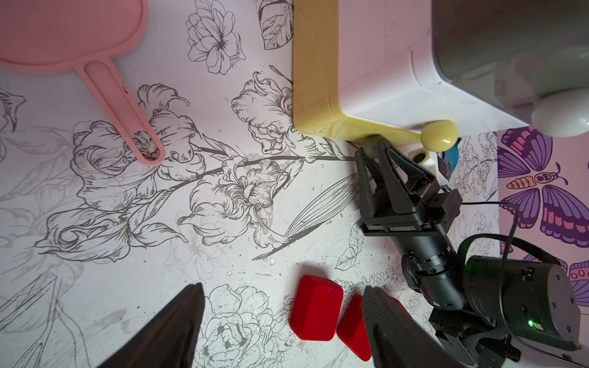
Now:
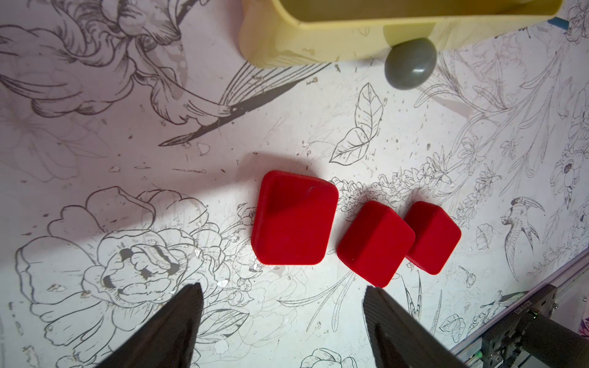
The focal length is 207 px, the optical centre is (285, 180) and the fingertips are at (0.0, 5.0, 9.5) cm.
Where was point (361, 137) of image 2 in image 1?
[352, 253]
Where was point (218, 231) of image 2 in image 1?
[271, 314]
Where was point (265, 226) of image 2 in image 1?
[300, 310]
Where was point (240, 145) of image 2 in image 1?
[290, 259]
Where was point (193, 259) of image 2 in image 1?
[255, 334]
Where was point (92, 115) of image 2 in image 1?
[226, 243]
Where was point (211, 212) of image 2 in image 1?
[270, 301]
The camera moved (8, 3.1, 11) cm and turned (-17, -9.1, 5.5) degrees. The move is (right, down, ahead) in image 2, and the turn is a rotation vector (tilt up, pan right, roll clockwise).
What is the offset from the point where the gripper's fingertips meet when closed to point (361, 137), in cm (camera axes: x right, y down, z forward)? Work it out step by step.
Match in image 1: (352, 253)
Lens distortion: small, but non-square pixels can throw off triangulation
Depth by eye: about 17.1 cm
Right of the camera: about 6.4 cm
Down from the camera: about -3.3 cm
From the fingertips = (right, down, depth) - fingertips = (6.4, -3.3, 17.1) - (0.0, 5.0, 9.5) = (6.4, -8.3, 7.6) cm
Is that point where the fingertips would close? no
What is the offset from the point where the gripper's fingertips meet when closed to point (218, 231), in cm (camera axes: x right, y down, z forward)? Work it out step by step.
Match in image 1: (271, 314)
Lens distortion: small
Without the rotation = (271, 314) rotated by (17, 9.1, -5.5) degrees = (312, 239)
Shift in x = 312 - 218 = 94 px
Pixels from centre = 312 - 285 = 27 px
Depth = (focal length * move right - pixels from centre * move ahead) / shift = (207 * 8 - 27 * 11) / 94 = (1656 - 297) / 94 = 1359 / 94 = 14.5 cm
Right of the camera: about -4.7 cm
Down from the camera: about 3.4 cm
From the fingertips = (right, down, depth) - fingertips = (-4.7, 3.4, 14.5) - (0.0, 5.0, 9.5) = (-4.7, -1.6, 5.0) cm
Is that point where the fingertips would close? no
